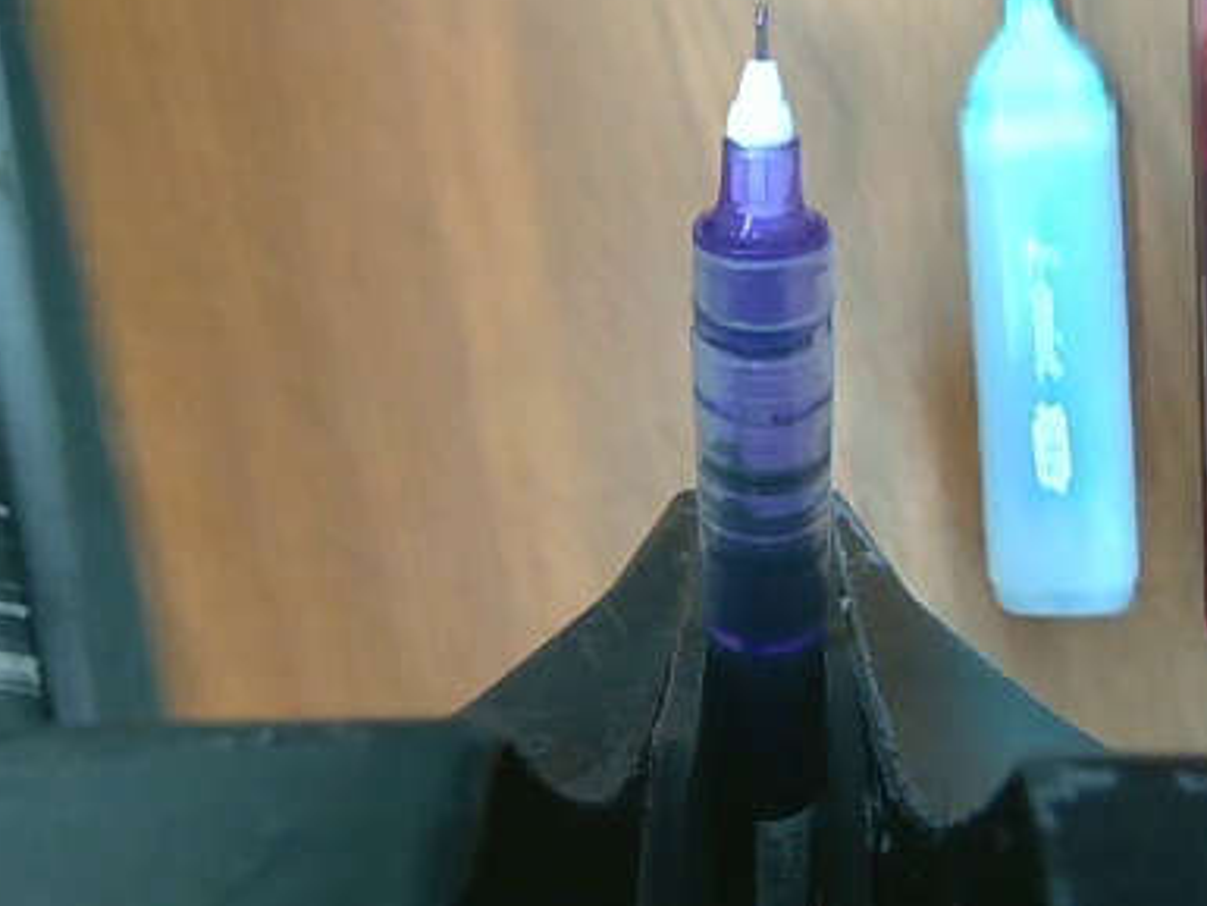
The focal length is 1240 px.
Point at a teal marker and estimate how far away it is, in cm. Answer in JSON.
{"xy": [1042, 133], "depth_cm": 18.3}
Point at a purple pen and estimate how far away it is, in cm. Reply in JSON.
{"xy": [763, 249], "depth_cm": 7.8}
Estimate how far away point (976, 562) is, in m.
0.21
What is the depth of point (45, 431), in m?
0.26
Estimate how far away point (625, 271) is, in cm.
21.7
